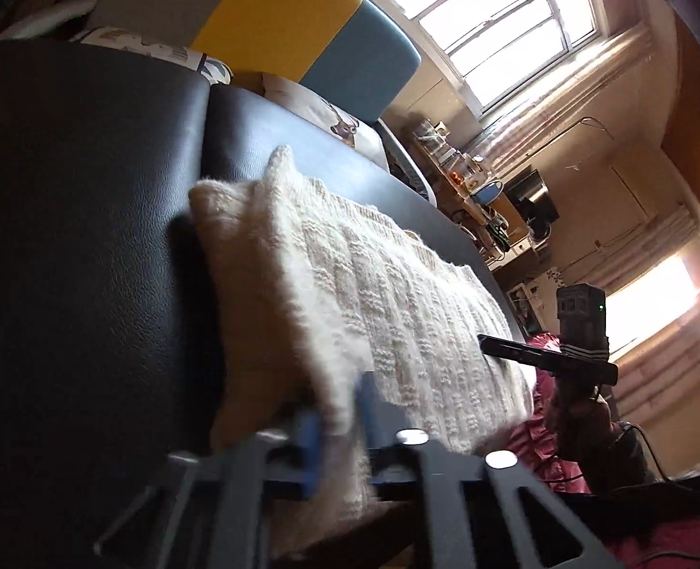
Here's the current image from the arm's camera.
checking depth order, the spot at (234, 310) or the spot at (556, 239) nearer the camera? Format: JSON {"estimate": "spot at (234, 310)"}
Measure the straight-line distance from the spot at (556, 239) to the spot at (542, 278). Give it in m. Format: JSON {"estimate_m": 0.450}
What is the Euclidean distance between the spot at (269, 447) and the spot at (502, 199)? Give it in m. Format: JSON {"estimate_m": 2.535}
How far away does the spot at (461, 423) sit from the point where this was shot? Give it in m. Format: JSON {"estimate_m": 0.196}
